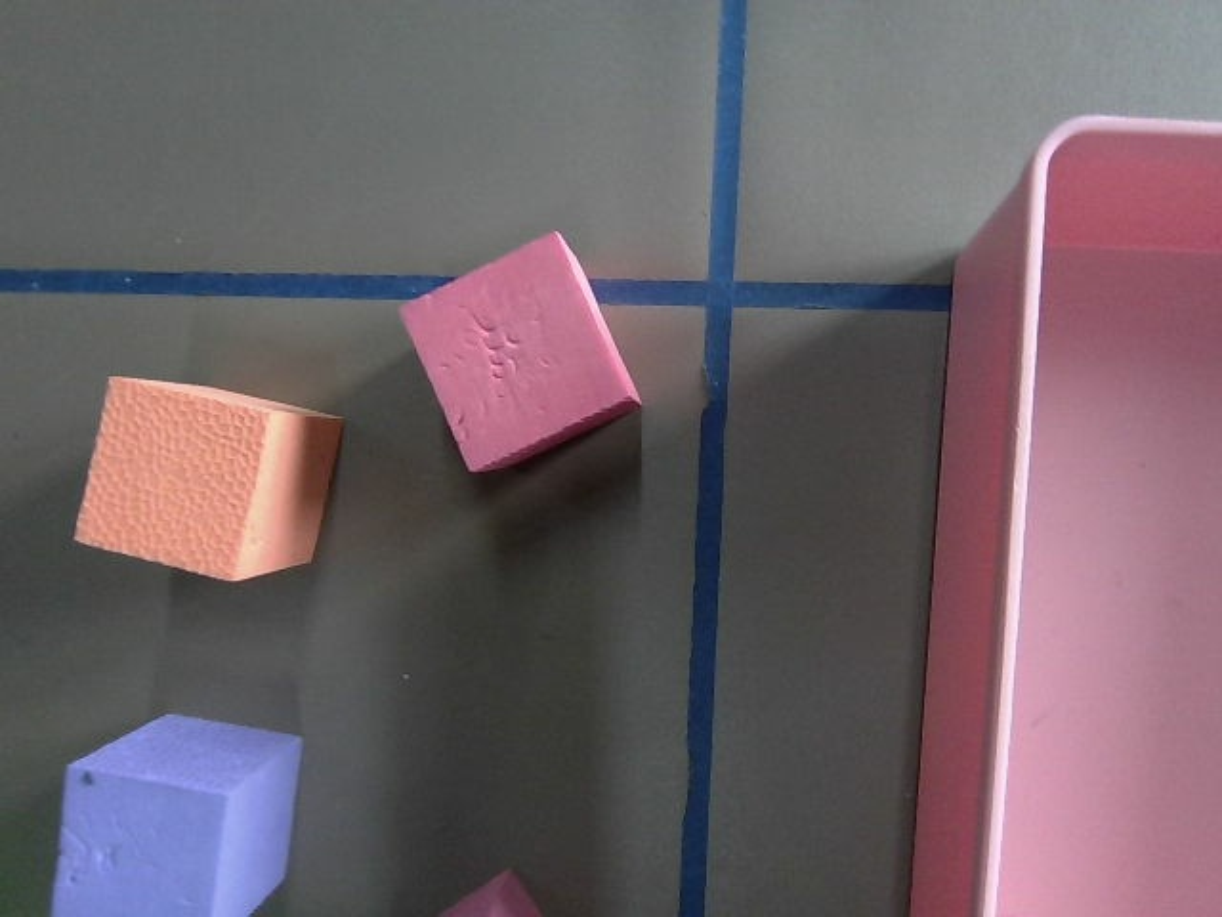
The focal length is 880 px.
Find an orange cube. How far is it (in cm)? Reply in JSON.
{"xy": [207, 476], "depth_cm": 30.2}
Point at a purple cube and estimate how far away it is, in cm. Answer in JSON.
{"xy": [172, 820], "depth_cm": 30.8}
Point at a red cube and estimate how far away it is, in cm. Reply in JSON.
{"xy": [520, 354], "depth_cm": 29.4}
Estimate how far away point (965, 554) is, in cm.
28.8
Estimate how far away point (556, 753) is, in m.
0.354
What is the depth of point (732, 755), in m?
0.347
